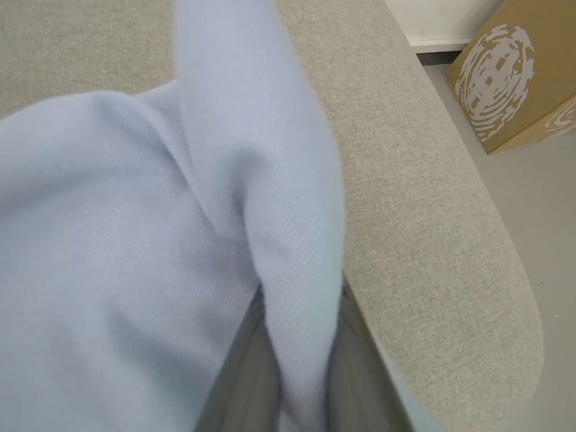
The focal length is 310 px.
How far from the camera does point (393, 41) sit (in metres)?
0.269

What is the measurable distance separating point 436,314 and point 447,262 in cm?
3.6

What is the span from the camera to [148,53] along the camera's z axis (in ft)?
0.705

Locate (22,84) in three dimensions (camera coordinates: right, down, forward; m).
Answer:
(-0.161, -0.080, 0.189)

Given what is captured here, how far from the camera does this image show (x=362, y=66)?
250 millimetres

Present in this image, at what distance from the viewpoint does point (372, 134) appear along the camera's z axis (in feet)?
0.748

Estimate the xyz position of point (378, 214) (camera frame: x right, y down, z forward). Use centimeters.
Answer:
(6.1, -0.1, 20.9)

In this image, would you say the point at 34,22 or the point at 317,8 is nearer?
the point at 34,22

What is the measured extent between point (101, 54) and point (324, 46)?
163 millimetres

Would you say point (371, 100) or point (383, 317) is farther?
point (371, 100)

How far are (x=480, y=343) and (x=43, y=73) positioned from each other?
0.322 meters

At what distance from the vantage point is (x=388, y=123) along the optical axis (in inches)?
9.23

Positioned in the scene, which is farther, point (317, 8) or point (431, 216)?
point (317, 8)

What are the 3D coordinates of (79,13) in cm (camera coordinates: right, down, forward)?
(-14.9, -14.5, 22.1)

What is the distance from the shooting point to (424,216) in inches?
8.39

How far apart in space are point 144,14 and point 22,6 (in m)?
0.082

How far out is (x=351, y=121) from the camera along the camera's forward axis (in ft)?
0.750

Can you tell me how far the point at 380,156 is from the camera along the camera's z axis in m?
0.223

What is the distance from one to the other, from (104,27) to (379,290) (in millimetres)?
260

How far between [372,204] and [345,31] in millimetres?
162

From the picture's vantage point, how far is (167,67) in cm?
20.6
